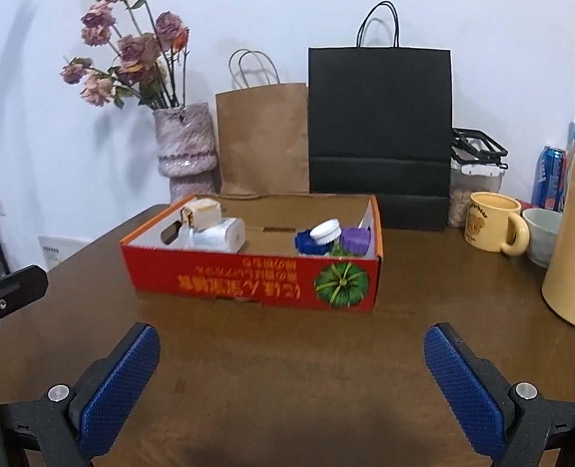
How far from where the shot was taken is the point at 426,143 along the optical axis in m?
0.487

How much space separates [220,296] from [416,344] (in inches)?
9.10

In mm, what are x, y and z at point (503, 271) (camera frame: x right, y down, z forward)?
(317, 56, 388)

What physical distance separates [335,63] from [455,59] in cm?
26.0

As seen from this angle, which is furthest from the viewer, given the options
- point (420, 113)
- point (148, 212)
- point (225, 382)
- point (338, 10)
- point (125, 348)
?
point (148, 212)

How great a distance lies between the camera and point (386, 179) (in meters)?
0.530

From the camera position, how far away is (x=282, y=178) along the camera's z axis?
0.616 m

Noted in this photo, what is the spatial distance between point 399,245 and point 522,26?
549 millimetres

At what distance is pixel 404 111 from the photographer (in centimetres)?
47.9

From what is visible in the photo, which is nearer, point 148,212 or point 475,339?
point 475,339

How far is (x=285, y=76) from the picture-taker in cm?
60.9

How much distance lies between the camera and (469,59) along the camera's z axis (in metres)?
0.492

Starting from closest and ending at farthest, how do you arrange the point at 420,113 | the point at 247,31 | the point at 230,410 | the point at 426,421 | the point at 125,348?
the point at 125,348, the point at 426,421, the point at 230,410, the point at 420,113, the point at 247,31

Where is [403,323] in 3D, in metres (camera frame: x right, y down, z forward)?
(0.124, 0.097, 0.319)

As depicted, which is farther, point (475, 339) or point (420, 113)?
point (420, 113)

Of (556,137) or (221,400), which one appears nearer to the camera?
(221,400)

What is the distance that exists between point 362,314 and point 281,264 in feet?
0.348

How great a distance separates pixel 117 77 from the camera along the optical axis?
57.3 centimetres

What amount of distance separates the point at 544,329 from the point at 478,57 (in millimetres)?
523

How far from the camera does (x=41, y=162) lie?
2.955 feet

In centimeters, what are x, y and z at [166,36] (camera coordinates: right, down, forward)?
(-21.1, -34.0, 44.7)

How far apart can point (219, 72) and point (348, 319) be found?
58.8 cm

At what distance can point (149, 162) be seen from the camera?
773 mm
